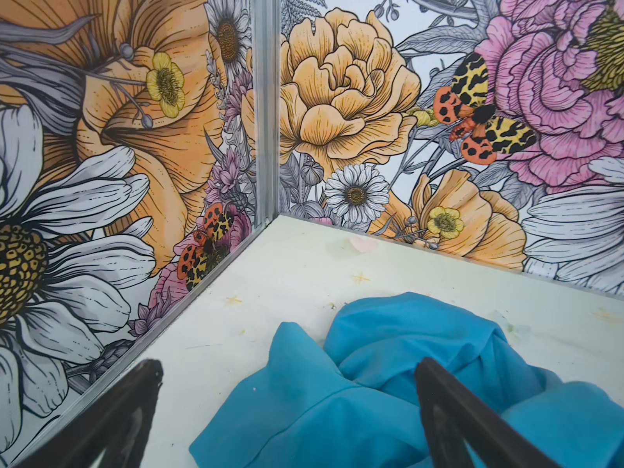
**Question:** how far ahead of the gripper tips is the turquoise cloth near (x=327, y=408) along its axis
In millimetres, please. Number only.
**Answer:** 51

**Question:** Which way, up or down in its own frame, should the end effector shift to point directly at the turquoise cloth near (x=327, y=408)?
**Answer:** down

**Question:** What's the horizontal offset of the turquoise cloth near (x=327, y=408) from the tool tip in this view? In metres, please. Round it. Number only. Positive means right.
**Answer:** +0.03

